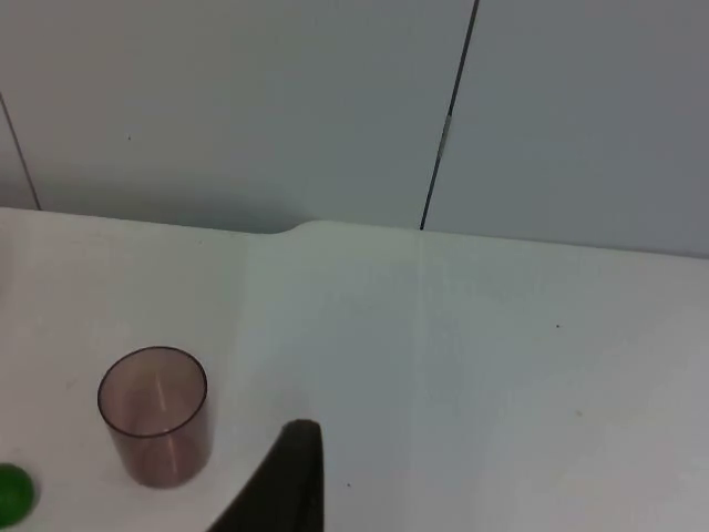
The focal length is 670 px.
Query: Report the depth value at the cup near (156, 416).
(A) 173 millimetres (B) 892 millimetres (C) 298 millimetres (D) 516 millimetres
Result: (D)
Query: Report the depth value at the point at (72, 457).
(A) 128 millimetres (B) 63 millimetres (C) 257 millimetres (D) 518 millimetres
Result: (D)
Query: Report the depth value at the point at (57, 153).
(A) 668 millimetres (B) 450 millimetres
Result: (A)
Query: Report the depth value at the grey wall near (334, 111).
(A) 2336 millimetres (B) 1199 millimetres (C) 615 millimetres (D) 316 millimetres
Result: (C)
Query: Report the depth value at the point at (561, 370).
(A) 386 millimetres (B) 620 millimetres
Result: (B)
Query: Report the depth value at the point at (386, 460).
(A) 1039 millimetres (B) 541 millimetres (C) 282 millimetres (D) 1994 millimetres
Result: (B)
